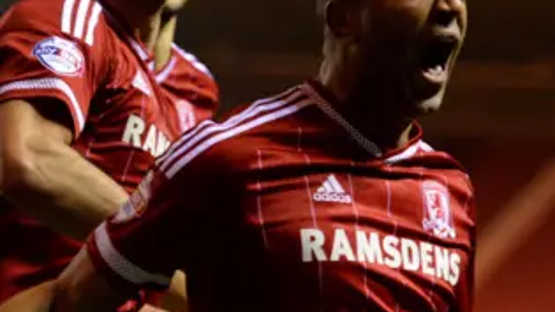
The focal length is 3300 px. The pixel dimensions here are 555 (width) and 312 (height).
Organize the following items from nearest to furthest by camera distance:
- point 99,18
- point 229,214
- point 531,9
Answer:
point 229,214 < point 99,18 < point 531,9

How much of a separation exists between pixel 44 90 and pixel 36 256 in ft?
1.68

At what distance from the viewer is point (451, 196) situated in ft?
15.0

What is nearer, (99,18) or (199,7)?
(99,18)

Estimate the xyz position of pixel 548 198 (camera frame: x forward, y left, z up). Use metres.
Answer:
(16.37, -1.35, -0.21)

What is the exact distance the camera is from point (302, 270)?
13.6 feet

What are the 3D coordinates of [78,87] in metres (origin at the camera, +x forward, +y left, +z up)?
(4.81, 0.29, 0.10)

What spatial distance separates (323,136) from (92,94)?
2.52 ft

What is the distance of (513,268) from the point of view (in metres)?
16.3

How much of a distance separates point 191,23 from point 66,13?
1160 cm

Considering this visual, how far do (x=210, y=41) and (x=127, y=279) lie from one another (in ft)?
40.9

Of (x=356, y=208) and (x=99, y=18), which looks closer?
(x=356, y=208)

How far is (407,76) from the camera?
167 inches

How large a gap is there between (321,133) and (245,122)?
0.38 feet

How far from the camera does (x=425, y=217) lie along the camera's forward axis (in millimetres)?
4400

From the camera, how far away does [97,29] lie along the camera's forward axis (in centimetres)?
508

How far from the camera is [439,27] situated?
165 inches

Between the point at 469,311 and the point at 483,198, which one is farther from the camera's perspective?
the point at 483,198

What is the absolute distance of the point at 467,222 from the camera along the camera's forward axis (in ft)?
15.1

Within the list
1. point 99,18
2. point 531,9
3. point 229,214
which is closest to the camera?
point 229,214

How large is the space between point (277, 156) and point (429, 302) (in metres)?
0.32

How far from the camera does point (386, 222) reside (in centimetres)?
429

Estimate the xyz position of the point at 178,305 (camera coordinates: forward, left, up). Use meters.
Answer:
(5.67, 0.17, -0.26)
